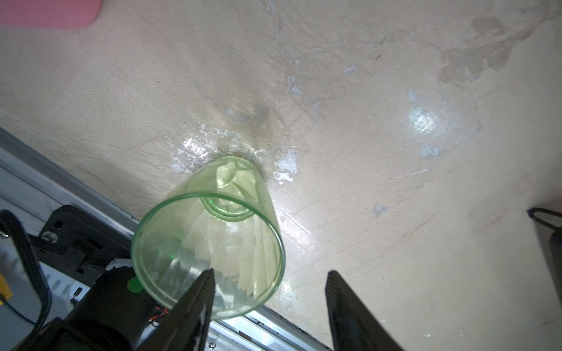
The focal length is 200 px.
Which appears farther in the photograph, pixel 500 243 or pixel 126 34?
pixel 500 243

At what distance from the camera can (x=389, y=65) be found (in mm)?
165

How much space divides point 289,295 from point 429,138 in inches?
8.85

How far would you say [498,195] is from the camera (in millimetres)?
210

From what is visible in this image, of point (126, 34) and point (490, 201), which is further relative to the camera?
point (490, 201)

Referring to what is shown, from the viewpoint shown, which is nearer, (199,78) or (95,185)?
(199,78)

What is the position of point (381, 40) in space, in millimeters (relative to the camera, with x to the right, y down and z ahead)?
(89, -98, 158)

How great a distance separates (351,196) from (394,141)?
63mm

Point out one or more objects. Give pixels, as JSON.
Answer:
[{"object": "green tumbler", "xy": [210, 239]}]

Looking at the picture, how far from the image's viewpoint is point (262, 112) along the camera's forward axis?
17.3cm

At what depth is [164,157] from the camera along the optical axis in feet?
0.60

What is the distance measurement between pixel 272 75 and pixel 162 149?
11.6 cm

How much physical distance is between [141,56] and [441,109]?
10.27 inches

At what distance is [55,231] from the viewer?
0.636 feet

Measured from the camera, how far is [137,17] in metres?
0.15

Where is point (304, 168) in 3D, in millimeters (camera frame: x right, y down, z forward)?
(32, -2, 191)

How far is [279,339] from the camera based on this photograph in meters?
0.27

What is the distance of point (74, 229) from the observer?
196mm
